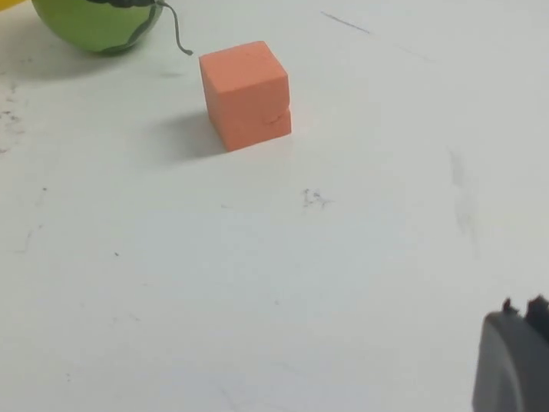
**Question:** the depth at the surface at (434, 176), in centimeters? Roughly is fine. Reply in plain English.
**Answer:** Looks like 32cm.

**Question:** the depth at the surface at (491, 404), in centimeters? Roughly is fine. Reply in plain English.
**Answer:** Looks like 9cm.

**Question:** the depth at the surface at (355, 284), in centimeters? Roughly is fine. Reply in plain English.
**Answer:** Looks like 28cm.

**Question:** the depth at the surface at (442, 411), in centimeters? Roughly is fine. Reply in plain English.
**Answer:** Looks like 24cm.

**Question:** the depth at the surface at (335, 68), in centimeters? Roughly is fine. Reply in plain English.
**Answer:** Looks like 39cm.

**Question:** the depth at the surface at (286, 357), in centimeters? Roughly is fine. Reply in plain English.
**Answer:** Looks like 26cm.

